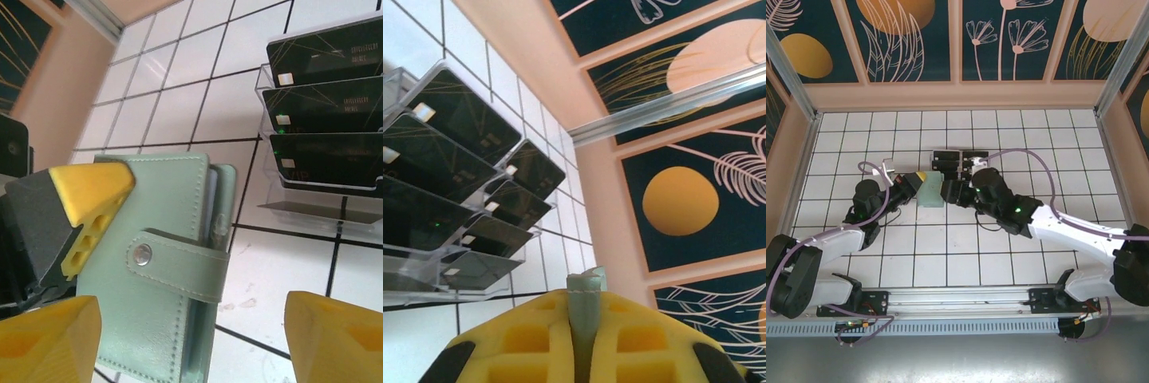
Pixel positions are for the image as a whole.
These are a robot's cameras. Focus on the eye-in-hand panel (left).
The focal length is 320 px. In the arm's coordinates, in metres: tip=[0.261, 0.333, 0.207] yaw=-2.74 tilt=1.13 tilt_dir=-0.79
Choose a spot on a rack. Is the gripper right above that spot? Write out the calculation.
Rack: at (312, 209)
Where the gripper would land: (357, 349)
Gap right in the picture: about -0.007 m
Gap up in the picture: about 0.114 m
Picture right, in the arm's axes = (cos(yaw), sin(yaw)) = (cos(-2.74), sin(-2.74)) = (-0.920, -0.391)
Picture up, in the arm's axes = (-sin(yaw), cos(yaw)) = (0.391, -0.920)
Move = gap right * picture right + gap up * picture up = -0.007 * (-0.920, -0.391) + 0.114 * (0.391, -0.920) = (0.051, -0.102) m
New position = tip + move = (0.261, 0.333) + (0.051, -0.102) = (0.312, 0.231) m
Distance to move = sqrt(0.051^2 + (-0.102)^2) = 0.114 m
Lined up (within 0.02 m)? 0.114 >= 0.02, so no
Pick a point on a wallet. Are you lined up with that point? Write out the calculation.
Wallet: at (160, 231)
Where the gripper would land: (357, 349)
Gap right in the picture: about -0.036 m
Gap up in the picture: about 0.043 m
Picture right, in the arm's axes = (cos(yaw), sin(yaw)) = (cos(-2.74), sin(-2.74)) = (-0.920, -0.391)
Picture up, in the arm's axes = (-sin(yaw), cos(yaw)) = (0.391, -0.920)
Move = gap right * picture right + gap up * picture up = -0.036 * (-0.920, -0.391) + 0.043 * (0.391, -0.920) = (0.050, -0.025) m
New position = tip + move = (0.261, 0.333) + (0.050, -0.025) = (0.311, 0.308) m
Distance to move = sqrt(0.050^2 + (-0.025)^2) = 0.056 m
Lined up (within 0.02 m)? 0.056 >= 0.02, so no
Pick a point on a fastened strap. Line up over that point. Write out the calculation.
Fastened strap: at (176, 267)
Where the gripper would land: (357, 349)
Gap right in the picture: about -0.028 m
Gap up in the picture: about 0.025 m
Picture right, in the arm's axes = (cos(yaw), sin(yaw)) = (cos(-2.74), sin(-2.74)) = (-0.920, -0.391)
Picture up, in the arm's axes = (-sin(yaw), cos(yaw)) = (0.391, -0.920)
Move = gap right * picture right + gap up * picture up = -0.028 * (-0.920, -0.391) + 0.025 * (0.391, -0.920) = (0.036, -0.012) m
New position = tip + move = (0.261, 0.333) + (0.036, -0.012) = (0.297, 0.321) m
Distance to move = sqrt(0.036^2 + (-0.012)^2) = 0.038 m
Already lined up (within 0.02 m)? 0.038 >= 0.02, so no
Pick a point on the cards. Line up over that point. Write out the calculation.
Cards: at (328, 95)
Where the gripper would land: (357, 349)
Gap right in the picture: about 0.044 m (measured in the arm's xy plane; from this camera angle, the point appears left of the landing spot)
Gap up in the picture: about 0.149 m
Picture right, in the arm's axes = (cos(yaw), sin(yaw)) = (cos(-2.74), sin(-2.74)) = (-0.920, -0.391)
Picture up, in the arm's axes = (-sin(yaw), cos(yaw)) = (0.391, -0.920)
Move = gap right * picture right + gap up * picture up = 0.044 * (-0.920, -0.391) + 0.149 * (0.391, -0.920) = (0.018, -0.154) m
New position = tip + move = (0.261, 0.333) + (0.018, -0.154) = (0.279, 0.179) m
Distance to move = sqrt(0.018^2 + (-0.154)^2) = 0.155 m
Already lined up (within 0.02 m)? 0.155 >= 0.02, so no
